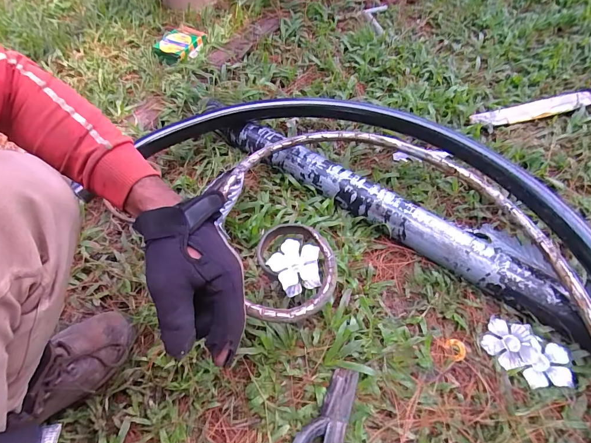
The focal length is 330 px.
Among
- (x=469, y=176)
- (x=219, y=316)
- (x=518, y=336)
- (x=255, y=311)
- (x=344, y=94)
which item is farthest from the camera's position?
(x=344, y=94)

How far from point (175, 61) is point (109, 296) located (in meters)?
0.754

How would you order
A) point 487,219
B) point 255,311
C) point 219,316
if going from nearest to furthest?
1. point 219,316
2. point 255,311
3. point 487,219

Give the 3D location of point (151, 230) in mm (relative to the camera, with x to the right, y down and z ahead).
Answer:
(-145, 8, 330)

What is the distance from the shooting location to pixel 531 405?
1.712 ft

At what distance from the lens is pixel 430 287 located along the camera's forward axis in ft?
2.036

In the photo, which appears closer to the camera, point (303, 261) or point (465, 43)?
point (303, 261)

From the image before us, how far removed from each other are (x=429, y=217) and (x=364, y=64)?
54.1 centimetres

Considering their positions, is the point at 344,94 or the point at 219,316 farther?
the point at 344,94

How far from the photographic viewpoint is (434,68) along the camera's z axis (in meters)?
0.938

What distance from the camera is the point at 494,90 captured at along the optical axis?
0.895 meters

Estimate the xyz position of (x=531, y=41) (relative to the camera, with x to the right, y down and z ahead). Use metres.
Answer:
(0.693, -0.534, 1.000)

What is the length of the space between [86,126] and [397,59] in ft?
2.907

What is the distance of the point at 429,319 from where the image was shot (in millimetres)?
594

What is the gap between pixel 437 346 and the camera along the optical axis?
563 mm

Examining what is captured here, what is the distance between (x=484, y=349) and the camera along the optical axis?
0.567m

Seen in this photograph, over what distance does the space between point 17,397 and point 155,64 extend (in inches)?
38.90

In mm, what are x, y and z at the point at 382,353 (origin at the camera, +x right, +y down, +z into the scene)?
(137, 208, 558)

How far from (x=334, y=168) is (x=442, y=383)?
41.3 centimetres

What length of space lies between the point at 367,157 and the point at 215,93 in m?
0.454

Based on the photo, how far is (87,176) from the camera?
0.342m

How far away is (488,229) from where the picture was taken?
681mm

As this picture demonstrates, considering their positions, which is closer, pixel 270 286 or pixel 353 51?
pixel 270 286
